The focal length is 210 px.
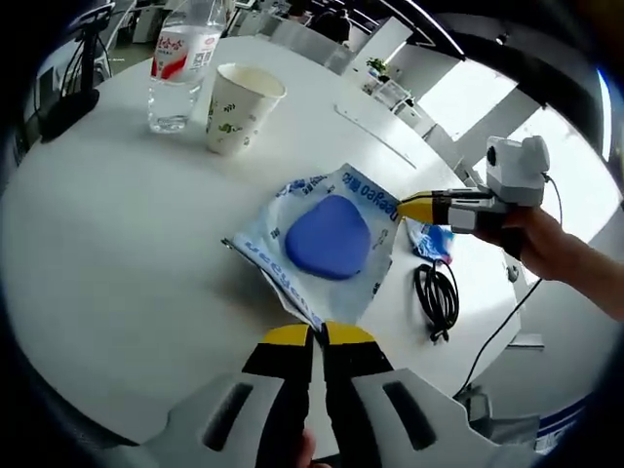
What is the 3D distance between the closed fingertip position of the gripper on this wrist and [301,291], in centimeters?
2.8

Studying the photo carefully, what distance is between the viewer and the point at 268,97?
135 mm

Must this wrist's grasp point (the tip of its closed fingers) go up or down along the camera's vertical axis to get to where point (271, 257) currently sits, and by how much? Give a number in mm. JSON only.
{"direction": "up", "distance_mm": 33}

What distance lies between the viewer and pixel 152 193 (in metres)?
0.123

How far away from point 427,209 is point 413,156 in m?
0.507

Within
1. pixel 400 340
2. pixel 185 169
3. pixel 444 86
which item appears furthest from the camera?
pixel 444 86

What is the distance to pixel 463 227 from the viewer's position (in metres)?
0.176

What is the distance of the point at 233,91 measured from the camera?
0.404 ft

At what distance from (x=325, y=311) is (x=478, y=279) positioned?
1.739 feet

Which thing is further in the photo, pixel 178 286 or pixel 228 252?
pixel 228 252

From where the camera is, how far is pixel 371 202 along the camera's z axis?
0.765ft

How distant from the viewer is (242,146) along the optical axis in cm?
18.3

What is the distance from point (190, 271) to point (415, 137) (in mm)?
1070

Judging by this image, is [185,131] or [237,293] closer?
[237,293]

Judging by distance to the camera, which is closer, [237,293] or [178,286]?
[178,286]

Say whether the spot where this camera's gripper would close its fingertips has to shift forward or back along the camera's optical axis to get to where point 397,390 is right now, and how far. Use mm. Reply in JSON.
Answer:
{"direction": "back", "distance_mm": 76}

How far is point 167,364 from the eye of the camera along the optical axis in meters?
0.080

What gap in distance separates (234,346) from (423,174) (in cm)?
63.9

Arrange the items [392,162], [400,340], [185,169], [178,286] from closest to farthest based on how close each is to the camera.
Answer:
[178,286] → [185,169] → [400,340] → [392,162]

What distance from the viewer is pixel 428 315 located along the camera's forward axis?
0.728ft

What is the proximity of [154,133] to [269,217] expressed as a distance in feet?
0.529

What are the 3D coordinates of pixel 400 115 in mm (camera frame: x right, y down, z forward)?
(1371, -1963, 2855)

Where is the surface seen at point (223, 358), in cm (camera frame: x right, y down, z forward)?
(-6.0, 7.9, 10.3)

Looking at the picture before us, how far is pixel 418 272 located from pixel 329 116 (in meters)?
0.337

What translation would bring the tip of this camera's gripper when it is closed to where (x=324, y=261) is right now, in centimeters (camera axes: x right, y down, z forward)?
(0.7, -2.7, 4.3)

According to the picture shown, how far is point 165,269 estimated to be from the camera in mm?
108

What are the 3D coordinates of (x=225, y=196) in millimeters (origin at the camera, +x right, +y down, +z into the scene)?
(-79, -31, 163)
